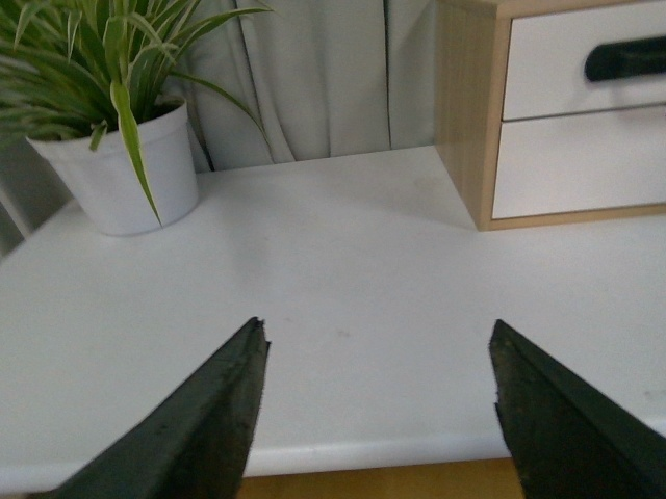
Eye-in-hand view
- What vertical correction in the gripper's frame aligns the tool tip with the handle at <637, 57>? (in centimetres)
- up 4.3 centimetres
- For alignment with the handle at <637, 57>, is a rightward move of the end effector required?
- yes
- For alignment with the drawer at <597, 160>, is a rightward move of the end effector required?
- yes
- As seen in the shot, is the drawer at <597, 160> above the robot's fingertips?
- yes
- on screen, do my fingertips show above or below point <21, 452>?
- above
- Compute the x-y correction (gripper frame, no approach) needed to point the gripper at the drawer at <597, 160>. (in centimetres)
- right 23.5 centimetres / down 4.4 centimetres
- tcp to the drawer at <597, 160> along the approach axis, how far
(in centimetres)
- 29.4 centimetres
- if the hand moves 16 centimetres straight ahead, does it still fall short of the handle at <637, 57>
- yes
